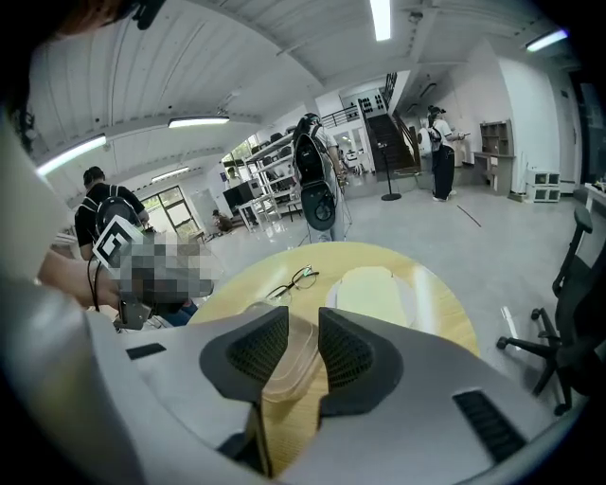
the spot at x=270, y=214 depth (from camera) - 4.26 meters
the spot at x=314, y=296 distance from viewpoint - 0.28 meters
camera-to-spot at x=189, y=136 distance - 2.54 meters
